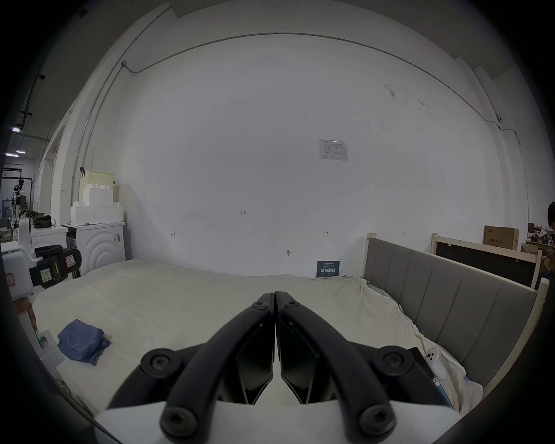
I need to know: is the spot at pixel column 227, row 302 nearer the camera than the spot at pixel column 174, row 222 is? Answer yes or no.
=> yes
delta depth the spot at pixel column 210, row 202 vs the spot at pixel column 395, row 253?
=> The spot at pixel column 210, row 202 is farther by 0.475 m.
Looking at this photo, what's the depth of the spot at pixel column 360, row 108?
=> 1.103 m or so.
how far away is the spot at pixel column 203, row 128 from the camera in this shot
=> It's about 1.174 m away.
